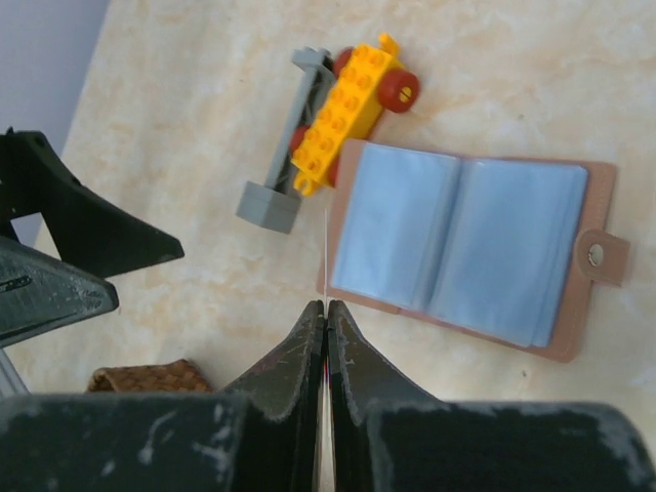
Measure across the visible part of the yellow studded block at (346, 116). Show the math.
True size ~ 12.1 cm
Endpoints: (302, 193), (392, 39)
Apparent size = sqrt((392 - 302)**2 + (193 - 39)**2) = 178 px
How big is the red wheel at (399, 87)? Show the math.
True size ~ 2.6 cm
Endpoints: (389, 108), (407, 72)
Apparent size = sqrt((407 - 389)**2 + (108 - 72)**2) = 40 px
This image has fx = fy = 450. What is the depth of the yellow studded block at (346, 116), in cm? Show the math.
Distance = focal length * true size / apparent size = 450 * 12.1 / 178 = 30.6 cm
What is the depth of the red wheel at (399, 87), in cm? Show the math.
Distance = focal length * true size / apparent size = 450 * 2.6 / 40 = 29.2 cm
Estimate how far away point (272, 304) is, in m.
0.35
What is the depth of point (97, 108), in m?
0.60
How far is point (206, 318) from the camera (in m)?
0.40
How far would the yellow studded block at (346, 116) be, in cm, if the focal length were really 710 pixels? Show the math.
Distance = focal length * true size / apparent size = 710 * 12.1 / 178 = 48.3 cm
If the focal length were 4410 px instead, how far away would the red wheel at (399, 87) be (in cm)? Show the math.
Distance = focal length * true size / apparent size = 4410 * 2.6 / 40 = 286.6 cm
